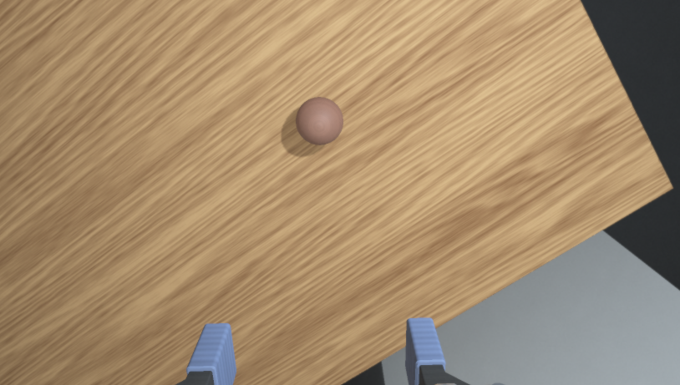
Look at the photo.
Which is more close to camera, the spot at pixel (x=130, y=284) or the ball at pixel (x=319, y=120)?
The ball at pixel (x=319, y=120)
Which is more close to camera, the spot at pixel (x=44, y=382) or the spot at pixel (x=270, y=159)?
The spot at pixel (x=270, y=159)
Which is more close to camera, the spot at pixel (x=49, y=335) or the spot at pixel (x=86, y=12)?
The spot at pixel (x=86, y=12)
